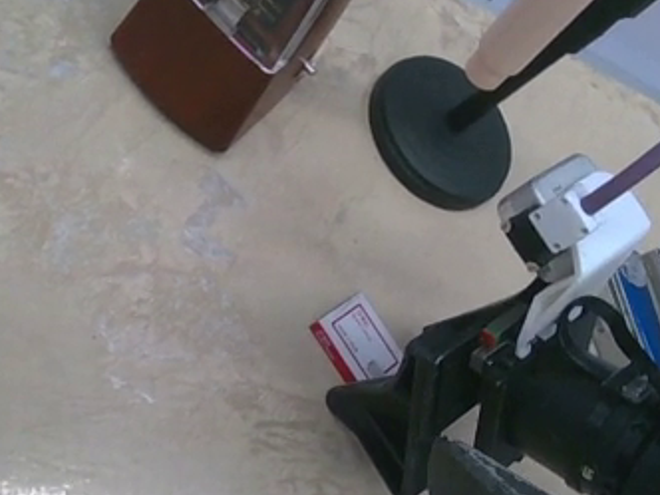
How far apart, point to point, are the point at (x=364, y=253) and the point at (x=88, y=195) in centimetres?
Around 17.6 centimetres, point to point.

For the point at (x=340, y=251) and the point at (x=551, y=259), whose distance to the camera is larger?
The point at (x=340, y=251) is deeper.

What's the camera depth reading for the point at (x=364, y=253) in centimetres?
49.4 centimetres or so.

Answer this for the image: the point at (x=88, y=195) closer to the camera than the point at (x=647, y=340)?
yes

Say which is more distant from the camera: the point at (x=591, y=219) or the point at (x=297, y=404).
That's the point at (x=297, y=404).

